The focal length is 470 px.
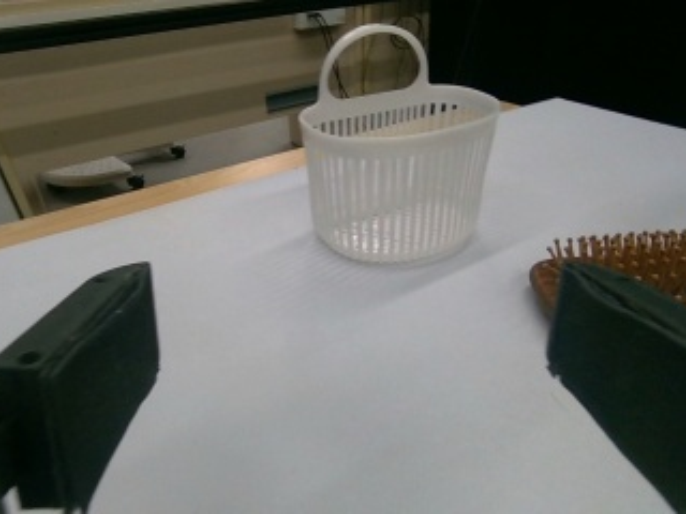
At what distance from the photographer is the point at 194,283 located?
31.3 cm

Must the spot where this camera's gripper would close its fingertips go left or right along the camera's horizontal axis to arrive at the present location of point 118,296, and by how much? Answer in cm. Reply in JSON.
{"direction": "left", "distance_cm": 3.9}

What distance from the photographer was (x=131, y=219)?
1.280 feet

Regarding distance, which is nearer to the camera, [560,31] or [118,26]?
[118,26]

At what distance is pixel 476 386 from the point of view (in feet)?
0.788

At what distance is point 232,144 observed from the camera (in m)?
2.226

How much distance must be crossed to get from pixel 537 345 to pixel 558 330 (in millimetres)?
186

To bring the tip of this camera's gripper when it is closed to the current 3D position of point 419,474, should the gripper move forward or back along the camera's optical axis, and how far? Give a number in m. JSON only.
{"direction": "forward", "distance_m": 0.086}

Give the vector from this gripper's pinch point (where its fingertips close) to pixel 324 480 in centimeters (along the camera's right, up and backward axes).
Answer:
(-0.8, -8.7, -8.3)

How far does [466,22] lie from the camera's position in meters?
1.363

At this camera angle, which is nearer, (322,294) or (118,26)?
(322,294)

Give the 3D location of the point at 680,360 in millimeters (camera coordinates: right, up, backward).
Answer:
(47, -15, -69)

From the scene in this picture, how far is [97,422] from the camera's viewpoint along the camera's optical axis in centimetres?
6.8

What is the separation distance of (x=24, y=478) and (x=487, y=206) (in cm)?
38.6

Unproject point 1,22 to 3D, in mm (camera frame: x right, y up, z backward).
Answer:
(-787, 542, -1000)

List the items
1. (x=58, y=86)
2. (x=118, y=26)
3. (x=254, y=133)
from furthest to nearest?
(x=254, y=133)
(x=58, y=86)
(x=118, y=26)

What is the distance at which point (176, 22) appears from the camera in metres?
0.988

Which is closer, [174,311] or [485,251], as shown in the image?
[174,311]

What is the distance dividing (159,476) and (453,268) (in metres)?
0.221

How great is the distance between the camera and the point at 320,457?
0.206 m

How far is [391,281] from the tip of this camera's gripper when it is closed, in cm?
20.4

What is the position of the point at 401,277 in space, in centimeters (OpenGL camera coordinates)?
(3.9, -1.4, -31.8)

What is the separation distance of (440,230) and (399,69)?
1.573m

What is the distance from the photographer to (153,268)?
33.0 cm

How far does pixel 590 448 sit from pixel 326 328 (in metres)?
0.140

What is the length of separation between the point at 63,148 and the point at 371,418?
137.1 cm

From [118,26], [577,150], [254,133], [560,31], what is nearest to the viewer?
[577,150]
